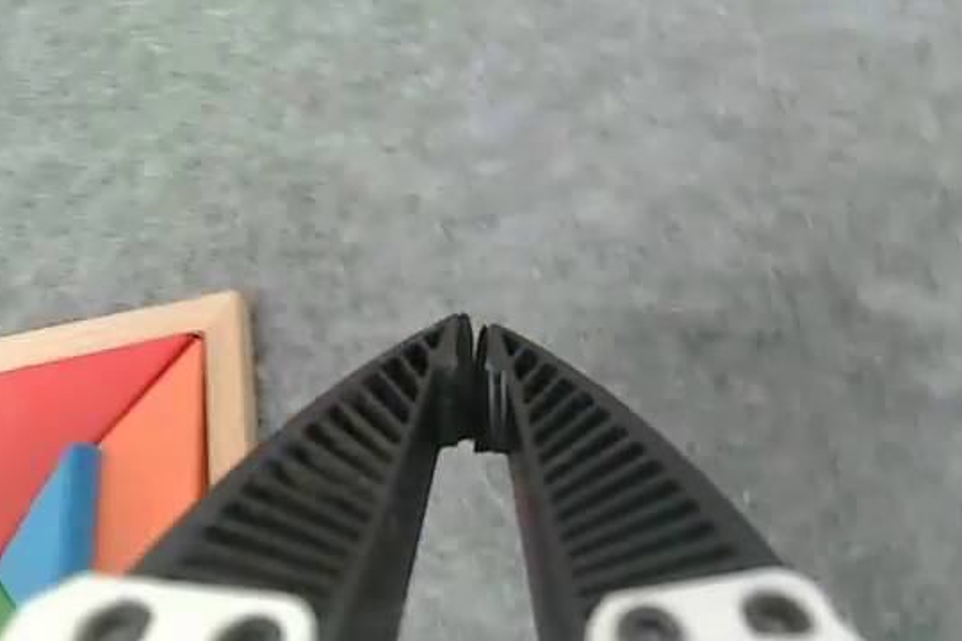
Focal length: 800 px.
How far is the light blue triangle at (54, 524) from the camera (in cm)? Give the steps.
Actual size ≈ 1.9 cm
Edge pixels: (29, 509), (93, 547)
Size in the image = √((93 − 29)² + (547 − 509)²) = 74 px
Distance from the camera = focal length × actual size / size in the image = 800 × 1.9 / 74 = 20.5 cm
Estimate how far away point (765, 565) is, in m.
0.08
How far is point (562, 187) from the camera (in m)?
0.24
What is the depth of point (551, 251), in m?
0.23
